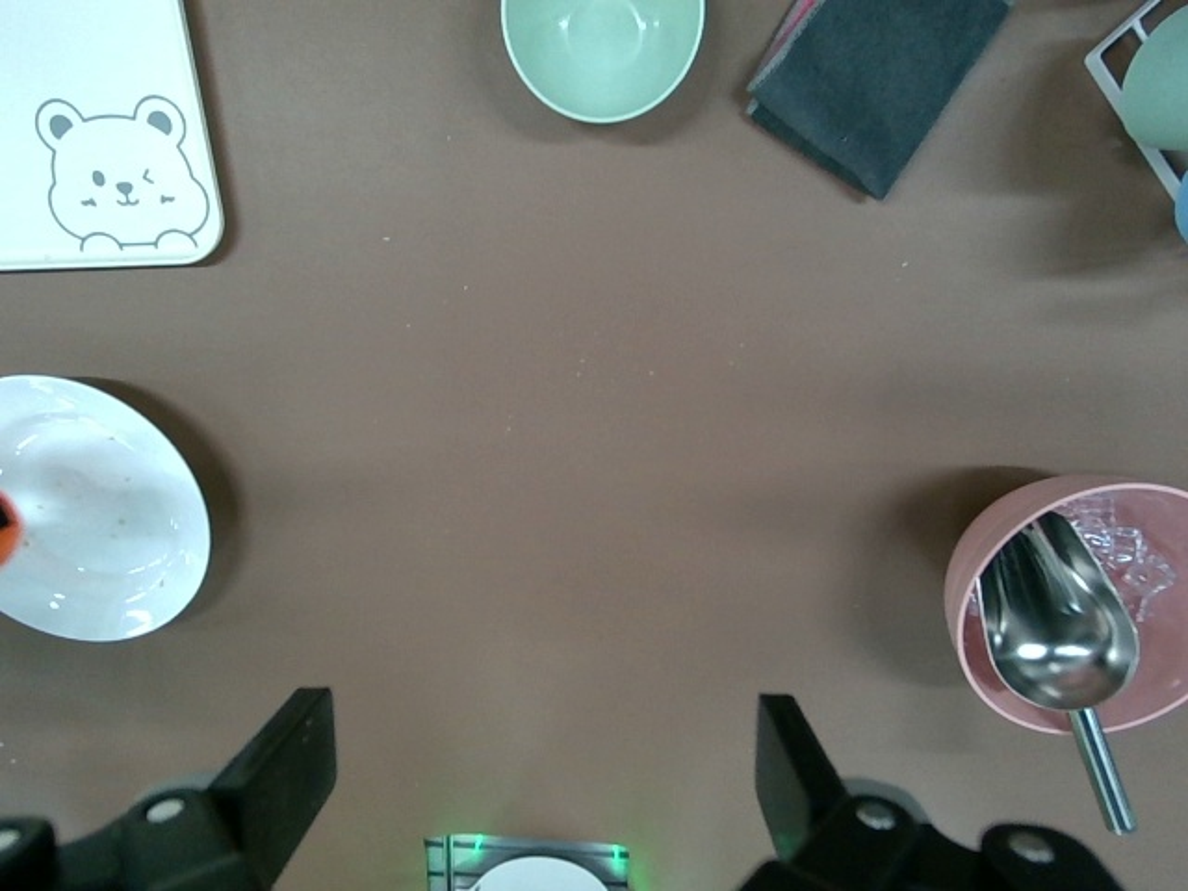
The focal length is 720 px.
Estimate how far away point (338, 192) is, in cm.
50.7
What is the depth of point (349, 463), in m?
0.571
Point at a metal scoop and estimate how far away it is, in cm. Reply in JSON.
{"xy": [1066, 613], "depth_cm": 52.5}
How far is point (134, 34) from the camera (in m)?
0.476
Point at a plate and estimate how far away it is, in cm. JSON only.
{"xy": [104, 513], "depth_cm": 58.2}
